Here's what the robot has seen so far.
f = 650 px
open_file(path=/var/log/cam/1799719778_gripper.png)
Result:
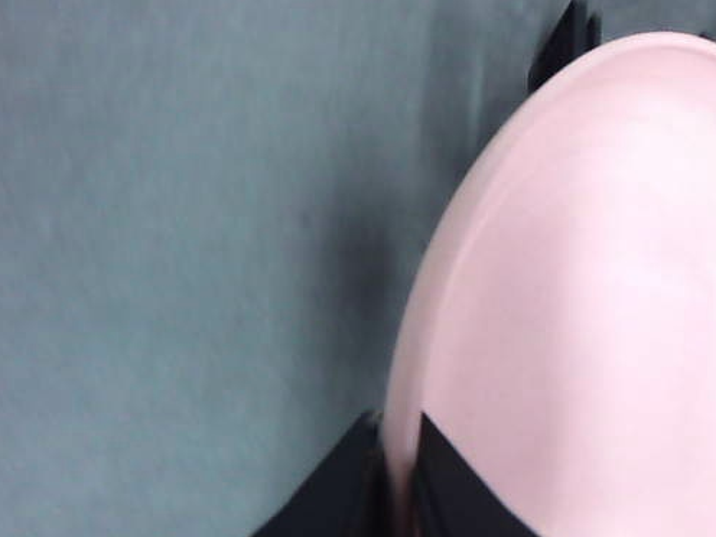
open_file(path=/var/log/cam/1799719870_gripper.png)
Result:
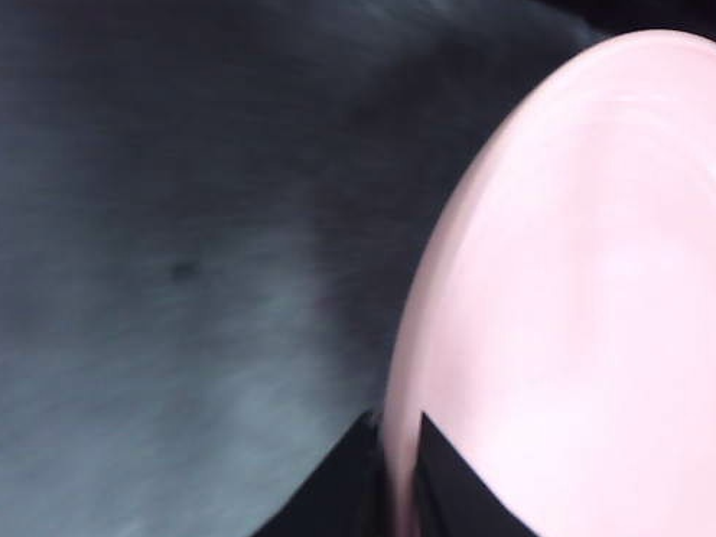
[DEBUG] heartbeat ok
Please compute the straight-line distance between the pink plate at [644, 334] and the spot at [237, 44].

0.148 meters

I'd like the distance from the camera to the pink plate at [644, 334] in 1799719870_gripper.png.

0.190 meters

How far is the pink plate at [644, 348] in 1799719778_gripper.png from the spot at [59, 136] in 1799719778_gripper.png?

0.344 meters

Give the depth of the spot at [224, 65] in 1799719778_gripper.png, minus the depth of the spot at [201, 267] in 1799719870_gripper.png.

0.227 meters

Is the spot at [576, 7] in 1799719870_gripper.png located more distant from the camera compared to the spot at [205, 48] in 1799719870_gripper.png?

Yes

